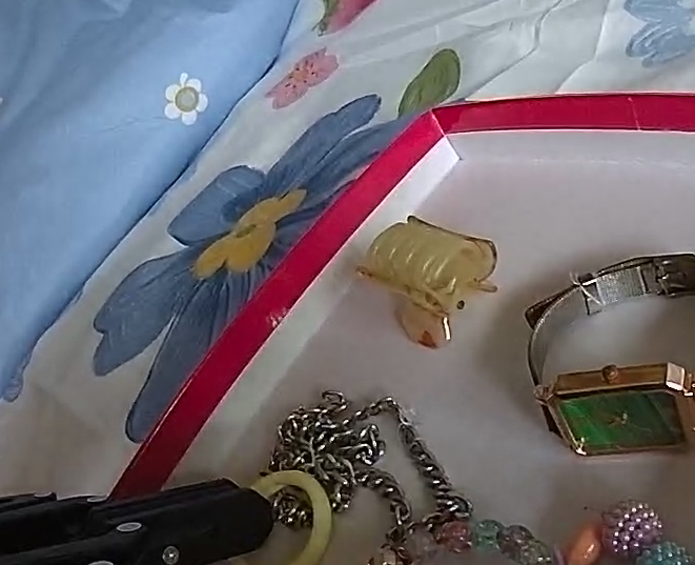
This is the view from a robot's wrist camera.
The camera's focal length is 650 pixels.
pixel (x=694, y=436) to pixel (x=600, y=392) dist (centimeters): 2.4
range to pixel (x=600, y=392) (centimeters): 12.8
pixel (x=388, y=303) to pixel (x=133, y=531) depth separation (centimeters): 8.8
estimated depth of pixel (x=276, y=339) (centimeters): 23.7
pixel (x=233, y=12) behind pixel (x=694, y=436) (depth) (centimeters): 49.9
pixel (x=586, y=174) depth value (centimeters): 21.9
